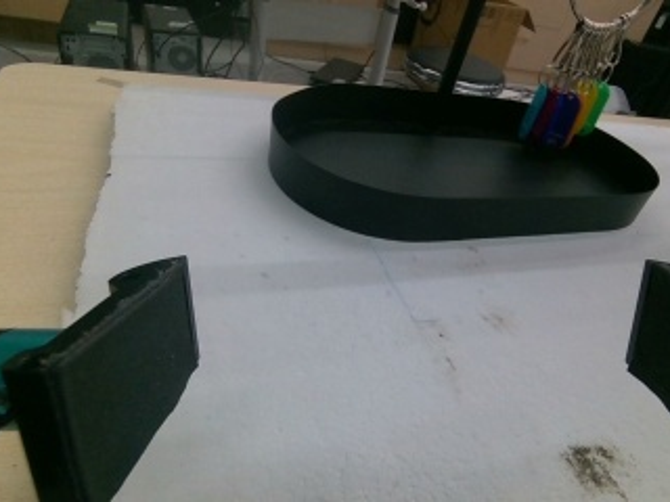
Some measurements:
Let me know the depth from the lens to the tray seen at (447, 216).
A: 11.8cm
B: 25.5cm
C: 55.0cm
B
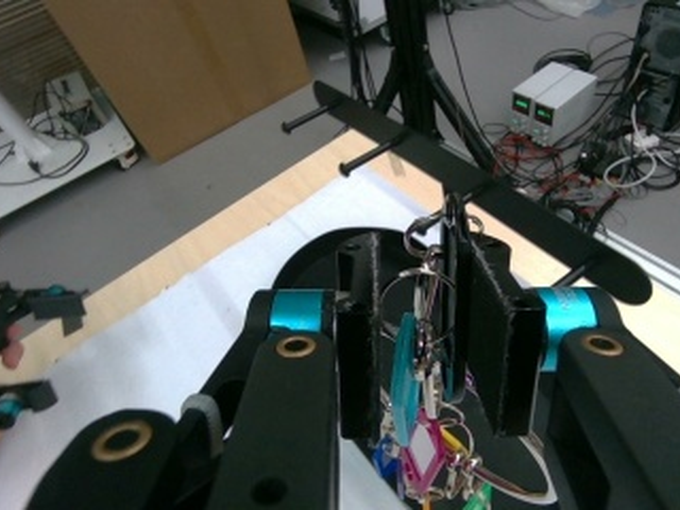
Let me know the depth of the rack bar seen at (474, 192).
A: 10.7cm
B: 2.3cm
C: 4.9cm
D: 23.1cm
D
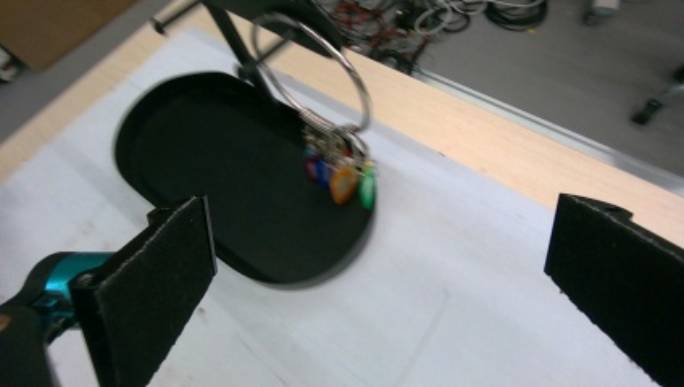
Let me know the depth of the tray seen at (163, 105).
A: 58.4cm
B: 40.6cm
B
